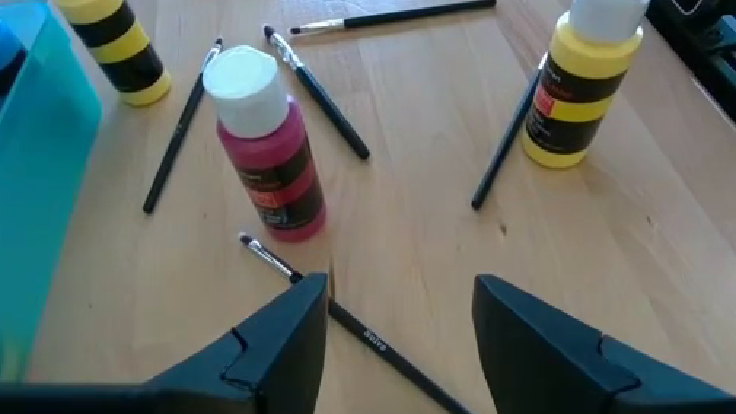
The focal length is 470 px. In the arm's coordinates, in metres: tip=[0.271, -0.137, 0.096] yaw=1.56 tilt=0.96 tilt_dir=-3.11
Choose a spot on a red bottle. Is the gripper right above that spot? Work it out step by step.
Red bottle: at (267, 149)
Going straight down, the gripper lands at: (398, 401)
Error right in the image ≈ -0.046 m
Error up in the image ≈ 0.074 m
Image right, in the arm's axes = (cos(yaw), sin(yaw)) = (cos(1.56), sin(1.56)) = (0.011, 1.000)
Image up, in the arm's axes = (-sin(yaw), cos(yaw)) = (-1.000, 0.011)
Move = error right × image right + error up × image up = -0.046 × (0.011, 1.000) + 0.074 × (-1.000, 0.011) = (-0.075, -0.045) m
New position = tip + move = (0.271, -0.137) + (-0.075, -0.045) = (0.196, -0.182) m
Length of the move = √((-0.075)² + (-0.045)²) = 0.087 m
Lined up (within 0.02 m)? 0.087 ≥ 0.02, so no
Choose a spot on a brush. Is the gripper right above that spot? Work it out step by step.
Brush: at (366, 337)
Going straight down, the gripper lands at: (398, 401)
Error right in the image ≈ -0.013 m
Error up in the image ≈ 0.026 m
Image right, in the arm's axes = (cos(yaw), sin(yaw)) = (cos(1.56), sin(1.56)) = (0.011, 1.000)
Image up, in the arm's axes = (-sin(yaw), cos(yaw)) = (-1.000, 0.011)
Move = error right × image right + error up × image up = -0.013 × (0.011, 1.000) + 0.026 × (-1.000, 0.011) = (-0.026, -0.013) m
New position = tip + move = (0.271, -0.137) + (-0.026, -0.013) = (0.245, -0.150) m
Length of the move = √((-0.026)² + (-0.013)²) = 0.029 m
Lined up (within 0.02 m)? 0.029 ≥ 0.02, so no
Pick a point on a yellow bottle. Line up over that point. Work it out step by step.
Yellow bottle: at (585, 63)
Going straight down, the gripper lands at: (398, 401)
Error right in the image ≈ 0.082 m
Error up in the image ≈ 0.112 m
Image right, in the arm's axes = (cos(yaw), sin(yaw)) = (cos(1.56), sin(1.56)) = (0.011, 1.000)
Image up, in the arm's axes = (-sin(yaw), cos(yaw)) = (-1.000, 0.011)
Move = error right × image right + error up × image up = 0.082 × (0.011, 1.000) + 0.112 × (-1.000, 0.011) = (-0.111, 0.083) m
New position = tip + move = (0.271, -0.137) + (-0.111, 0.083) = (0.160, -0.054) m
Length of the move = √((-0.111)² + 0.083²) = 0.139 m
Lined up before the move (within 0.02 m)? 0.139 ≥ 0.02, so no
